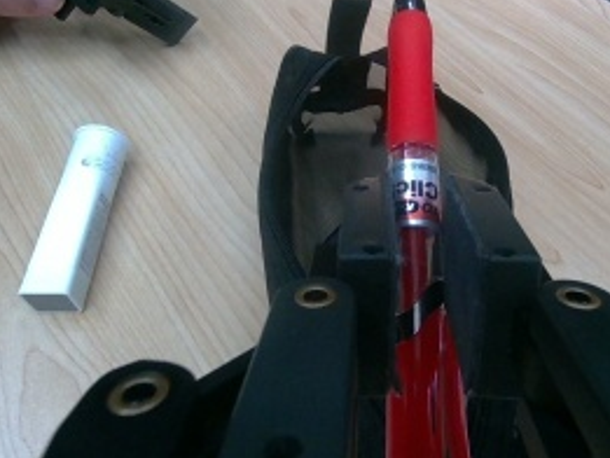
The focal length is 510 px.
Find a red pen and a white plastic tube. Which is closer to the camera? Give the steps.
Red pen: at (426, 405), depth: about 9.4 cm
White plastic tube: at (68, 241), depth: about 21.3 cm
Depths: 9.4 < 21.3
Answer: red pen
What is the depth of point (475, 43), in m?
0.373
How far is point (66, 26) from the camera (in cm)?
33.3
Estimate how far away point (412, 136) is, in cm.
13.8
